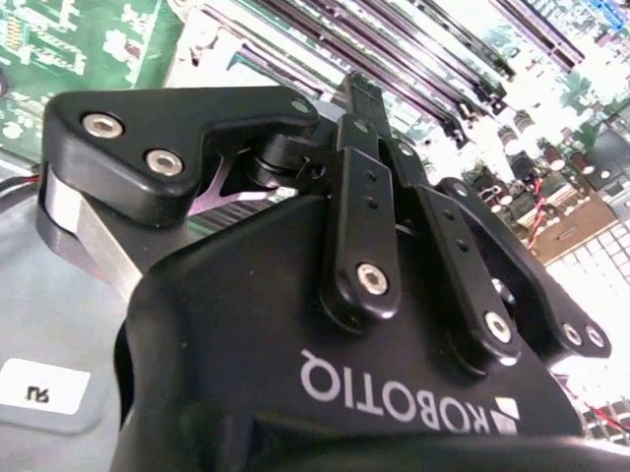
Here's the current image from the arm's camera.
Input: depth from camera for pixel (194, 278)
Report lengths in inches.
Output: The depth is 2 in.
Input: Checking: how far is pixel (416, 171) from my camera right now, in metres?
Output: 0.11 m.
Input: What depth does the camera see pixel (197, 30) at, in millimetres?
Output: Around 154 mm.
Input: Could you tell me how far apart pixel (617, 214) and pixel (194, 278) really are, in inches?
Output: Estimated: 8 in.
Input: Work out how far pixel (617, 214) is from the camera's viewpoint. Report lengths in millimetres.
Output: 182 mm.
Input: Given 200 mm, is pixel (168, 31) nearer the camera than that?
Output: yes
